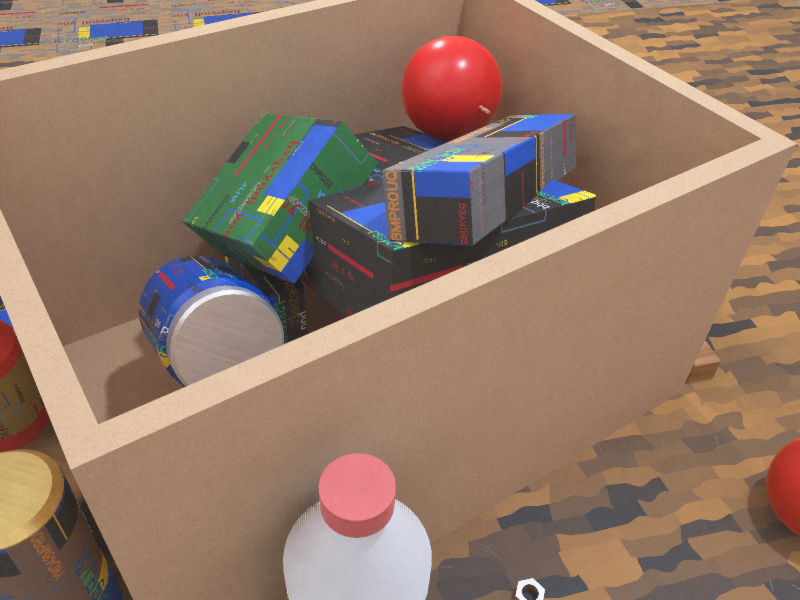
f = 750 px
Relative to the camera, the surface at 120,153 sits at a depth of 0.507 meters.
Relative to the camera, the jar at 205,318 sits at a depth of 0.425 meters.
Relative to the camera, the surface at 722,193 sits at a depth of 0.403 meters.
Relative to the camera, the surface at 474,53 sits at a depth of 0.526 meters.
